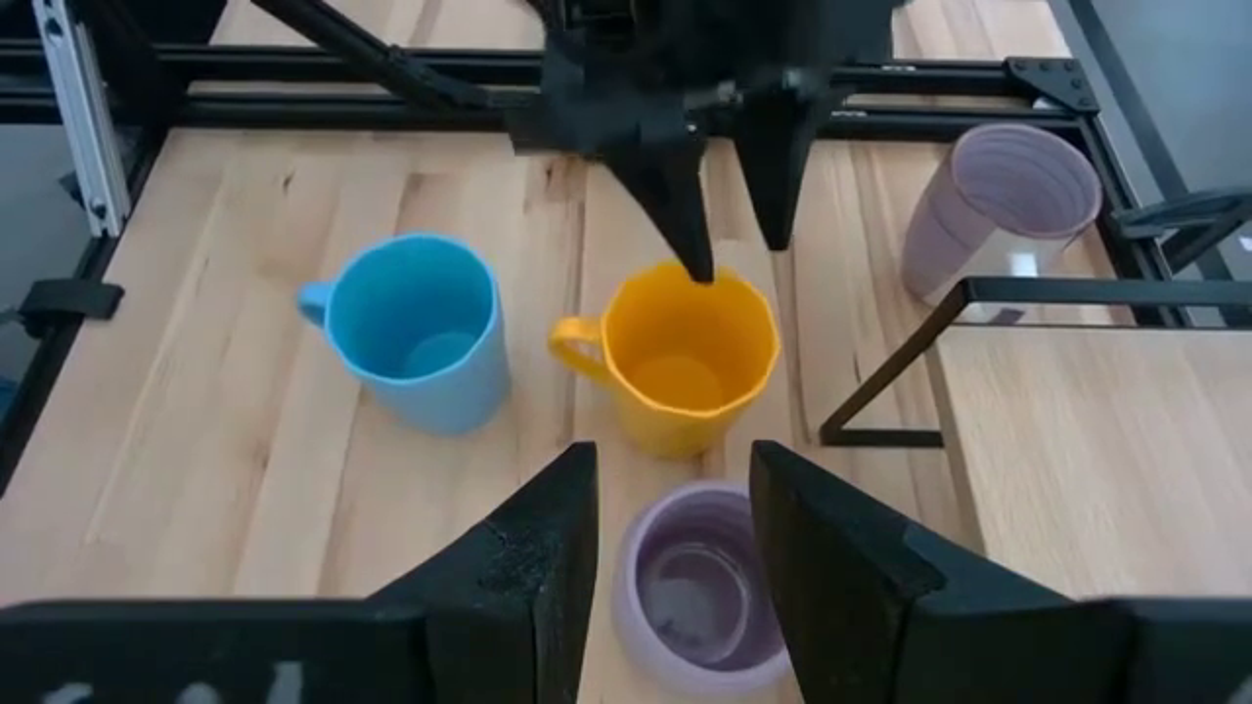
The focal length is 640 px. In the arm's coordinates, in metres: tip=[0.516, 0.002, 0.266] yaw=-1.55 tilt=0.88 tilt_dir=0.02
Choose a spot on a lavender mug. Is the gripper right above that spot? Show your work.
Lavender mug: at (685, 589)
Going straight down, the gripper lands at: (641, 605)
Gap right in the picture ≈ 0.027 m
Gap up in the picture ≈ 0.023 m
Picture right, in the arm's axes = (cos(yaw), sin(yaw)) = (cos(-1.55), sin(-1.55)) = (0.021, -1.000)
Picture up, in the arm's axes = (-sin(yaw), cos(yaw)) = (1.000, 0.021)
Move = gap right × picture right + gap up × picture up = 0.027 × (0.021, -1.000) + 0.023 × (1.000, 0.021) = (0.024, -0.027) m
New position = tip + move = (0.516, 0.002) + (0.024, -0.027) = (0.540, -0.025) m
Distance to move = √(0.024² + (-0.027)²) = 0.036 m
Lined up (within 0.02 m)? 0.036 ≥ 0.02, so no
